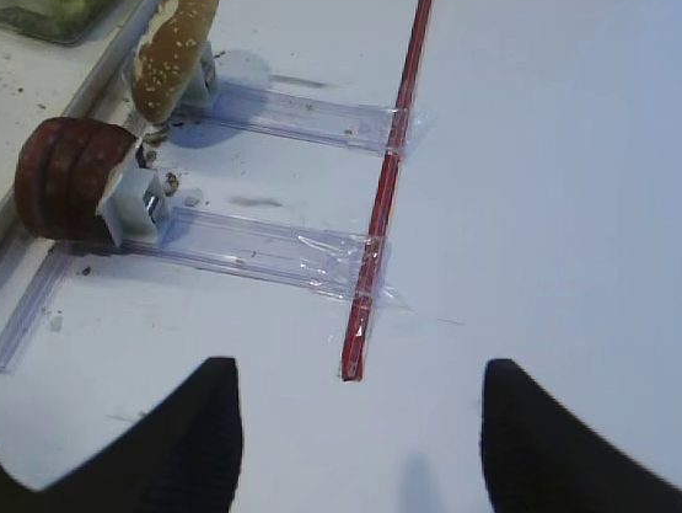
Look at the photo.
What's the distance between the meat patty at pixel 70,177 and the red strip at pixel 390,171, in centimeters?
Approx. 18.2 centimeters
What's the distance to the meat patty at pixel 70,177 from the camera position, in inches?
Approx. 11.6 inches
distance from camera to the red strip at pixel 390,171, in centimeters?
Approx. 37.7 centimeters
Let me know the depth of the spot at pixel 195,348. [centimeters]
Approx. 30.7 centimeters
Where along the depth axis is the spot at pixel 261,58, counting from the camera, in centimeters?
Approx. 43.1 centimeters
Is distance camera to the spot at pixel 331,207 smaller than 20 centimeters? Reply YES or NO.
NO
